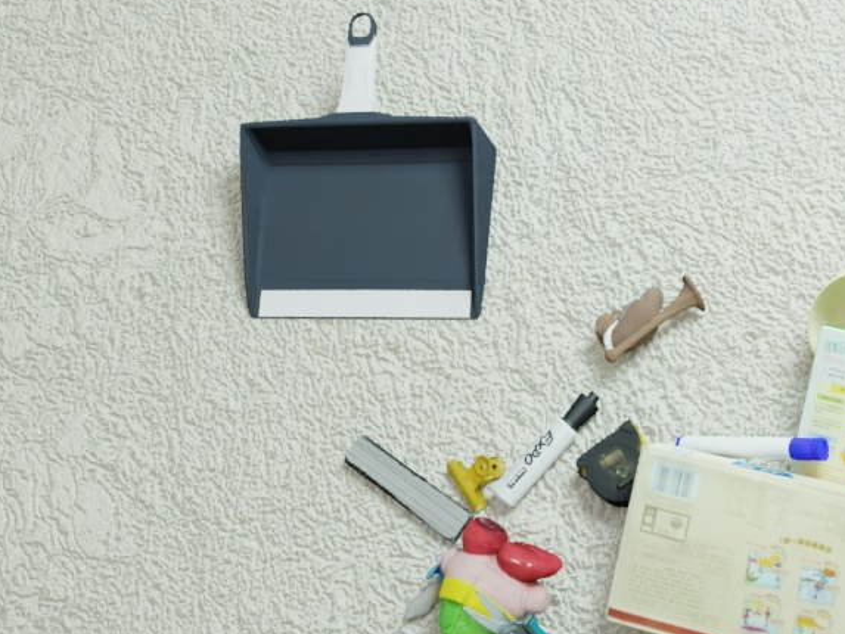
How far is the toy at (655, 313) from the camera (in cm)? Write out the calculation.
Edges: (600, 343), (696, 288)
Physical span parallel to the image plane ≈ 9.9 cm
Apparent span = sqrt((696 - 600)^2 + (343 - 288)^2) = 111 px
Focal length ≈ 1350 px
Distance from the camera = focal length * physical span / apparent span = 1350 * 9.9 / 111 = 120.4 cm
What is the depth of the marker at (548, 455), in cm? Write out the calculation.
Edges: (598, 397), (494, 502)
Physical span parallel to the image plane ≈ 13.1 cm
Apparent span = sqrt((598 - 494)^2 + (502 - 397)^2) = 148 px
Distance from the camera = focal length * physical span / apparent span = 1350 * 13.1 / 148 = 119.5 cm
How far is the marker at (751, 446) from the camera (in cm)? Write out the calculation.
Edges: (676, 446), (829, 448)
Physical span parallel to the image plane ≈ 12.9 cm
Apparent span = sqrt((829 - 676)^2 + (448 - 446)^2) = 153 px
Distance from the camera = focal length * physical span / apparent span = 1350 * 12.9 / 153 = 113.8 cm
